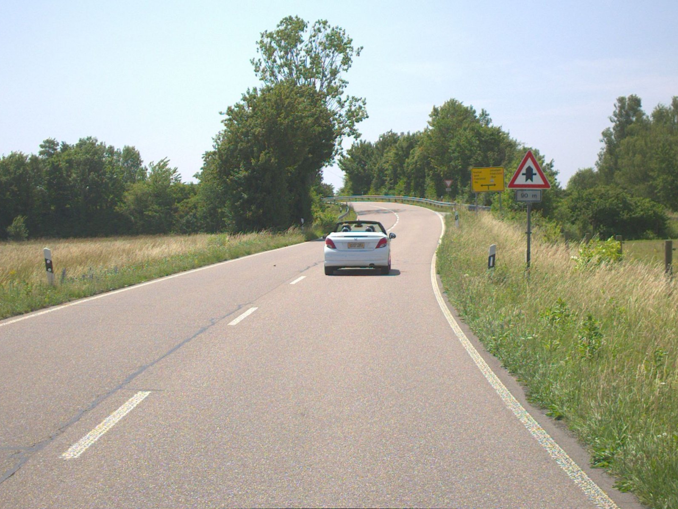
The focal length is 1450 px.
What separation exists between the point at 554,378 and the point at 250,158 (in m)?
64.3

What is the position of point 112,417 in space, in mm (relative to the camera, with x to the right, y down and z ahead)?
(-1780, 1268, 11378)

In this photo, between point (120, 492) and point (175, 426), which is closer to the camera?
point (120, 492)

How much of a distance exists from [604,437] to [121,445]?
131 inches

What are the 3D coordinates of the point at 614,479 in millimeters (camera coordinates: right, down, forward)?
(1680, 1363, 8866)

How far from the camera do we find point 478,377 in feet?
47.7

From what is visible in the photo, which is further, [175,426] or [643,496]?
[175,426]

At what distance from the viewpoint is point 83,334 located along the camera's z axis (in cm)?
1927

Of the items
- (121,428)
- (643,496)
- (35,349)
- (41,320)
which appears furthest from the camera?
(41,320)

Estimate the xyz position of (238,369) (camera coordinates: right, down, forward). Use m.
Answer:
(-1.04, 1.18, 15.02)

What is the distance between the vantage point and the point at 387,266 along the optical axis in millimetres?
36532

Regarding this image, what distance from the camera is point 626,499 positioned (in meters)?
8.29

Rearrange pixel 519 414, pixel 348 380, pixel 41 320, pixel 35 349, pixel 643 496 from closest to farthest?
1. pixel 643 496
2. pixel 519 414
3. pixel 348 380
4. pixel 35 349
5. pixel 41 320

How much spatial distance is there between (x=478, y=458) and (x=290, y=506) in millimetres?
2039

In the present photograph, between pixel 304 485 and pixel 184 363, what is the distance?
7252mm

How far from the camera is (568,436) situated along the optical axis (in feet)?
34.9

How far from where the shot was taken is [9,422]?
11208 millimetres

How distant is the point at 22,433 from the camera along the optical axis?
34.7ft

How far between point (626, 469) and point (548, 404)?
139 inches

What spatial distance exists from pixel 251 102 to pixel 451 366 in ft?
209

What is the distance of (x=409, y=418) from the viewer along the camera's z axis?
38.0 ft

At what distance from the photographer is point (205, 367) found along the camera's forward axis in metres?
15.2

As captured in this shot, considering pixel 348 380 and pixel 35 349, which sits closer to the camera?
pixel 348 380
